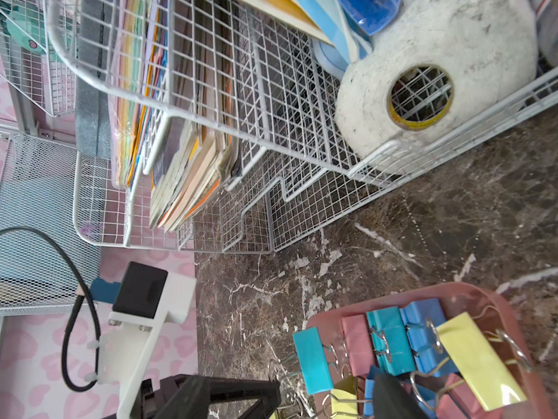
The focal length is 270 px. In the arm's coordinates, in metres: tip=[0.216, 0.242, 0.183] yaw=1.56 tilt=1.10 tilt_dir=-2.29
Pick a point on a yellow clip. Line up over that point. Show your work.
Yellow clip: pixel (486, 374)
Where the gripper would land: (467, 344)
Error right in the image ~ 0.009 m
Error up in the image ~ -0.015 m
Image right, in the arm's axes = (cos(yaw), sin(yaw)) = (cos(1.56), sin(1.56)) = (0.011, 1.000)
Image up, in the arm's axes = (-sin(yaw), cos(yaw)) = (-1.000, 0.011)
Move = error right * image right + error up * image up = 0.009 * (0.011, 1.000) + (-0.015) * (-1.000, 0.011) = (0.015, 0.009) m
Target = tip + move = (0.216, 0.242) + (0.015, 0.009) = (0.231, 0.251) m
Length of the move = sqrt(0.015**2 + 0.009**2) = 0.017 m
Already lined up (within 0.02 m)? 0.017 < 0.02, so yes
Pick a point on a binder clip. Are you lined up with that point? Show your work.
Binder clip: pixel (388, 331)
Where the gripper would land: (467, 344)
Error right in the image ~ -0.064 m
Error up in the image ~ -0.002 m
Image right, in the arm's axes = (cos(yaw), sin(yaw)) = (cos(1.56), sin(1.56)) = (0.011, 1.000)
Image up, in the arm's axes = (-sin(yaw), cos(yaw)) = (-1.000, 0.011)
Move = error right * image right + error up * image up = -0.064 * (0.011, 1.000) + (-0.002) * (-1.000, 0.011) = (0.001, -0.064) m
Target = tip + move = (0.216, 0.242) + (0.001, -0.064) = (0.217, 0.178) m
Length of the move = sqrt(0.001**2 + (-0.064)**2) = 0.064 m
Lined up (within 0.02 m)? 0.064 >= 0.02, so no
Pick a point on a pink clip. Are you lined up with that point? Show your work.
Pink clip: pixel (354, 324)
Where the gripper would land: (467, 344)
Error right in the image ~ -0.103 m
Error up in the image ~ -0.001 m
Image right, in the arm's axes = (cos(yaw), sin(yaw)) = (cos(1.56), sin(1.56)) = (0.011, 1.000)
Image up, in the arm's axes = (-sin(yaw), cos(yaw)) = (-1.000, 0.011)
Move = error right * image right + error up * image up = -0.103 * (0.011, 1.000) + (-0.001) * (-1.000, 0.011) = (0.000, -0.103) m
Target = tip + move = (0.216, 0.242) + (0.000, -0.103) = (0.216, 0.139) m
Length of the move = sqrt(0.000**2 + (-0.103)**2) = 0.103 m
Lined up (within 0.02 m)? 0.103 >= 0.02, so no
